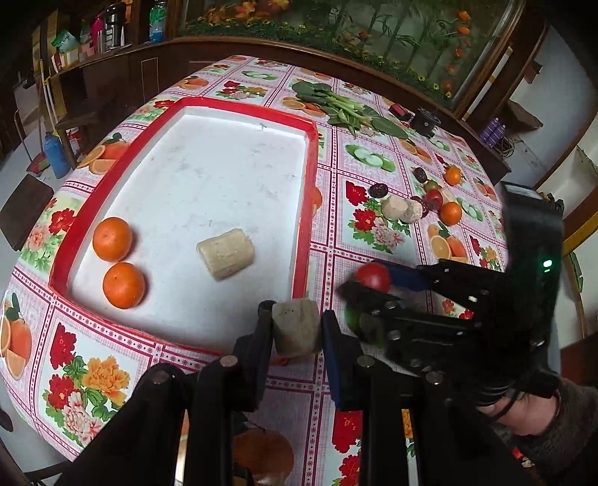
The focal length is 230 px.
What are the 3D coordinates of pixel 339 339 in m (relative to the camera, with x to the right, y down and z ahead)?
(0.018, 0.035, 0.093)

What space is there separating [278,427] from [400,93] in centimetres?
146.4

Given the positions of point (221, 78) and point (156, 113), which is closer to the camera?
point (156, 113)

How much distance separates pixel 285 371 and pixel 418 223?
9.65 inches

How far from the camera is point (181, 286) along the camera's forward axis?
0.522 feet

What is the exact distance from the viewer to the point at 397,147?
14.42 inches

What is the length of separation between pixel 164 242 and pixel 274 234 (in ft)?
0.322

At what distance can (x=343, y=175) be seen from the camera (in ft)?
0.906

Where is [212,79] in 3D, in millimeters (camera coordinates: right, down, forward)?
(-171, -363, 340)

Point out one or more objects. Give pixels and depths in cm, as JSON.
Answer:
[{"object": "tomato", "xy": [374, 276], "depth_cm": 17.3}, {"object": "red-rimmed white tray", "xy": [305, 194], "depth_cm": 21.1}, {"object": "beige cylindrical chunk", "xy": [295, 329], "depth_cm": 10.6}]

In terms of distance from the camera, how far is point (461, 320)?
107 millimetres

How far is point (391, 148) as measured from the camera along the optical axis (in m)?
0.356

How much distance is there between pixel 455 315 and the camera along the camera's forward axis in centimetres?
22.0

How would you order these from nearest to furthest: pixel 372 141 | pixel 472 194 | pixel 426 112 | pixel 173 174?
pixel 173 174 < pixel 372 141 < pixel 472 194 < pixel 426 112

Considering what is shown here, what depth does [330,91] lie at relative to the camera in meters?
0.384

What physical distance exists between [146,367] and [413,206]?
1.012 feet

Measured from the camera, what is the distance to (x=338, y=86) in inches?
18.27

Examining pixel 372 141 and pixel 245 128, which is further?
pixel 372 141
